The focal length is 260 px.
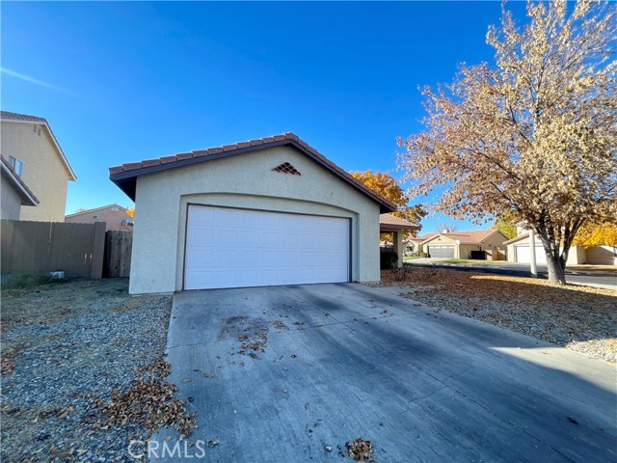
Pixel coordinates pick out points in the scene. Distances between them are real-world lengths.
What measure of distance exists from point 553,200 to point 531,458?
10.2 meters

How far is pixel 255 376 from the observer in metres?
3.23

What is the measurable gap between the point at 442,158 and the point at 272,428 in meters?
11.0

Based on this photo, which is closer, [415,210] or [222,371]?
[222,371]

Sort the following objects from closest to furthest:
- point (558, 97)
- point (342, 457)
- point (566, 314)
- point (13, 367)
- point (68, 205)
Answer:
point (342, 457) < point (13, 367) < point (566, 314) < point (558, 97) < point (68, 205)

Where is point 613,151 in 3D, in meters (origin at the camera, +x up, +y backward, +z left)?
(2.37, -7.78, -9.11)

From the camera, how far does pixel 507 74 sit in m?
9.73

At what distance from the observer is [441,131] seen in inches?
435

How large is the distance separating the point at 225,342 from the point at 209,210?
4592mm

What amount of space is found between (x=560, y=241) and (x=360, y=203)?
9.74 m

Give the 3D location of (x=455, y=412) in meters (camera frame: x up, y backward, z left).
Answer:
(-1.90, -2.73, -1.54)

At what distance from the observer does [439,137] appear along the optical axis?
36.4 ft

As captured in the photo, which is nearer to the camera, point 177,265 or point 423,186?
point 177,265

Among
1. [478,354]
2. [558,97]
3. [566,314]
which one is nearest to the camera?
[478,354]

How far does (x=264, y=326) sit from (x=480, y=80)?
40.3 feet

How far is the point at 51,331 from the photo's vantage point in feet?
14.2

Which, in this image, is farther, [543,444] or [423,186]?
[423,186]

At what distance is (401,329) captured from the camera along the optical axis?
16.7 ft

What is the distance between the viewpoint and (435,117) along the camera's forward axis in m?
11.4

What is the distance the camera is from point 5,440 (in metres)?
2.06

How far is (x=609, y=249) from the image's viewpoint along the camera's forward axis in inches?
1094

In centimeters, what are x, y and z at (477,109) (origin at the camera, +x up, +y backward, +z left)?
(475, -1015, -659)

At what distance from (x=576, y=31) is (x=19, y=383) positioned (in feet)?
53.1
